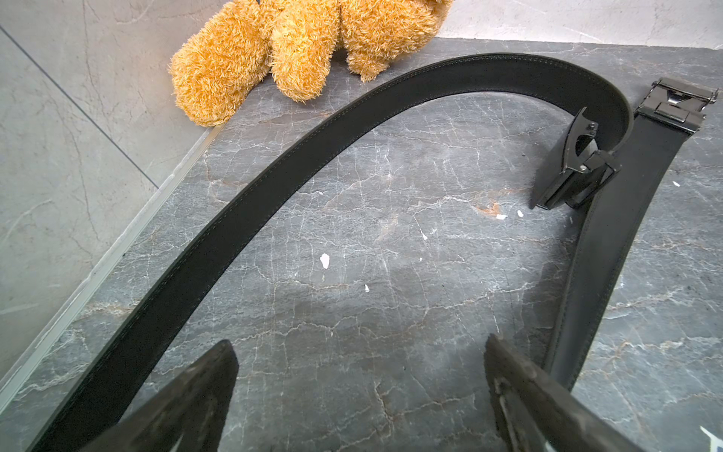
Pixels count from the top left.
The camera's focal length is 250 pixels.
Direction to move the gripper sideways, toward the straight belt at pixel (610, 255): right.
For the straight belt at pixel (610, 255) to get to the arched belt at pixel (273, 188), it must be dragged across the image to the left.
